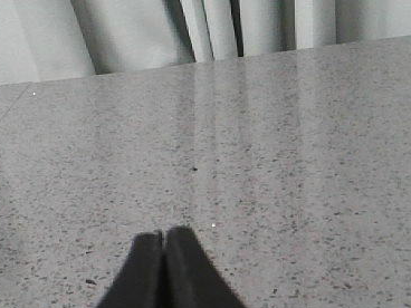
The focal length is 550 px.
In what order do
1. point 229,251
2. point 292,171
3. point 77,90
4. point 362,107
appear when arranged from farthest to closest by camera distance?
point 77,90, point 362,107, point 292,171, point 229,251

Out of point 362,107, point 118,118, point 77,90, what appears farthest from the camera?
point 77,90

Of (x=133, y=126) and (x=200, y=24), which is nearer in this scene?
(x=133, y=126)

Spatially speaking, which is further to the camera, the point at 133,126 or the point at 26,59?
the point at 26,59

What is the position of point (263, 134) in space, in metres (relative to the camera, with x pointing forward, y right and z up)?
(0.405, 0.042, 0.015)

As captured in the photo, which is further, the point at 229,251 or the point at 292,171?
the point at 292,171

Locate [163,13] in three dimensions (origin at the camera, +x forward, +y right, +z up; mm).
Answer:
(597, -46, 155)

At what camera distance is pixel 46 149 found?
42.6 centimetres

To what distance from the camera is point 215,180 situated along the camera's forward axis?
1.150ft

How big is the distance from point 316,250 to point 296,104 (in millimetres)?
197

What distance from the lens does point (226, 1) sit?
0.581 metres

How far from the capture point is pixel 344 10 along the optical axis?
0.603m

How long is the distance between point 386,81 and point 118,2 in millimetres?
296

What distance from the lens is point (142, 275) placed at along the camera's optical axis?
0.092 meters

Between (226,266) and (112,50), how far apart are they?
0.409 meters

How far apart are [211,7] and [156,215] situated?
0.324m

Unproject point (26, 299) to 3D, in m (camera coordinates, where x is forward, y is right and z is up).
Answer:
(0.265, -0.087, -0.070)

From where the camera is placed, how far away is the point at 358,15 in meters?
0.605

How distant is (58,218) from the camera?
329 millimetres

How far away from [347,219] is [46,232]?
0.552 ft

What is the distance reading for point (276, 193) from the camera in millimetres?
329

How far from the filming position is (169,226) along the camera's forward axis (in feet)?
1.013

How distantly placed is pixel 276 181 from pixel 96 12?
0.357 m
